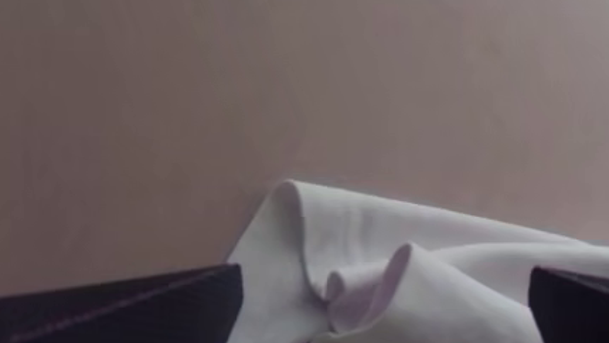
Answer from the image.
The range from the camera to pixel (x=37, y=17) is 19.8 centimetres.
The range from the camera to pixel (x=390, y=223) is 23.1 centimetres.
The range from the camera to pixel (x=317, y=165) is 22.8 centimetres.
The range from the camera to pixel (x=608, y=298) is 7.0 centimetres.
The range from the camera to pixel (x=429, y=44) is 25.6 centimetres.
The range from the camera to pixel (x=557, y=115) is 27.8 centimetres.
